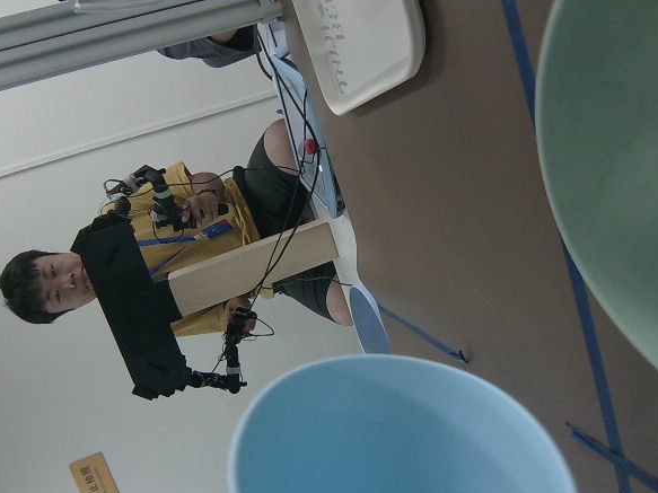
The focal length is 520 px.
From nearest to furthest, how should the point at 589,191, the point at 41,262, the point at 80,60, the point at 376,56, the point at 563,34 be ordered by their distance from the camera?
1. the point at 563,34
2. the point at 589,191
3. the point at 376,56
4. the point at 80,60
5. the point at 41,262

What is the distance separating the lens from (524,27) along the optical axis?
0.244 metres

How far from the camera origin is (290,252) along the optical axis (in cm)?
124.0

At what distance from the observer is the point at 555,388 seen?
33.1 cm

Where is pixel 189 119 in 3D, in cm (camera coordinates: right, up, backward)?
(-62.8, 57.3, -237.2)

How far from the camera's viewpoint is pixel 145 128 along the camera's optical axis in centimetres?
233.5

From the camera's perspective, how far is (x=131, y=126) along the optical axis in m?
2.321

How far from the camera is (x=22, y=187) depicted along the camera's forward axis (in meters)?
2.253

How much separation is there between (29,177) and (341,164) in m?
2.103

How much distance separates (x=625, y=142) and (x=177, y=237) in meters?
1.642

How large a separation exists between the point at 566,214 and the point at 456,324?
285mm

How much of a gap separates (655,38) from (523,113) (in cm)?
10.9

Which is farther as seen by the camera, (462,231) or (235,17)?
(235,17)

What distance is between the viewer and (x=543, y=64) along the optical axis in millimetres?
156

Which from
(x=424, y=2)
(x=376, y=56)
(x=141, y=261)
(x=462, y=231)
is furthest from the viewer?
(x=141, y=261)

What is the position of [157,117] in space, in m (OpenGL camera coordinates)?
(-0.760, 0.570, -2.342)

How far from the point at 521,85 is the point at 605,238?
0.114 meters

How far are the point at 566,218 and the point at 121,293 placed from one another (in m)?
1.124

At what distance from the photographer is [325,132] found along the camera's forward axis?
617 mm

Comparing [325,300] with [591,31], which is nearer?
[591,31]

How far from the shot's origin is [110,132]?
2304 millimetres

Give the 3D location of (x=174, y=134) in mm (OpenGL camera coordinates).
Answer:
(-693, 501, -2369)
